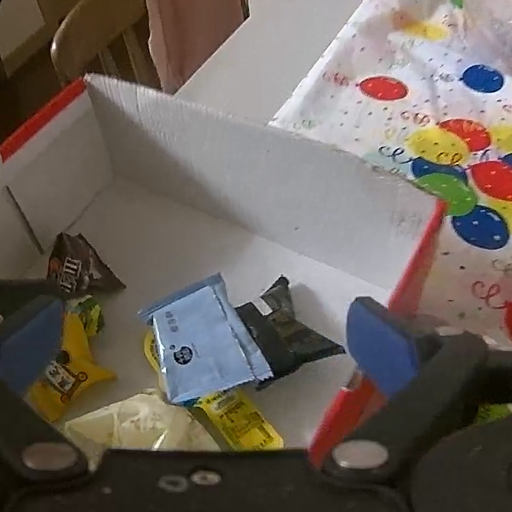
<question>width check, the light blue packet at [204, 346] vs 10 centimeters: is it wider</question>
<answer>no</answer>
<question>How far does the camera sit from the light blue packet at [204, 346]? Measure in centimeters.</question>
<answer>approx. 29.0 centimeters</answer>
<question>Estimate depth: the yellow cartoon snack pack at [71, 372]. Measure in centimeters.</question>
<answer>approx. 30.5 centimeters</answer>
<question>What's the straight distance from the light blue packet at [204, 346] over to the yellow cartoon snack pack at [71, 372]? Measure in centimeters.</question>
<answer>approx. 8.8 centimeters</answer>
